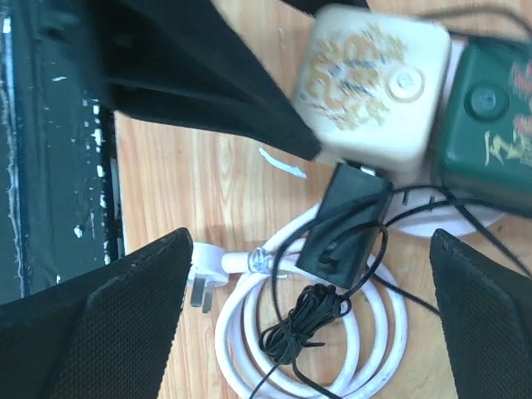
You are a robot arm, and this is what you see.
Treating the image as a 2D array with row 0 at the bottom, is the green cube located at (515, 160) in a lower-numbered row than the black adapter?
no
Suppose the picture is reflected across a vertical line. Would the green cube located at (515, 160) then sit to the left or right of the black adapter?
left
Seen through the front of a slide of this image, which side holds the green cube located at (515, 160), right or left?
right
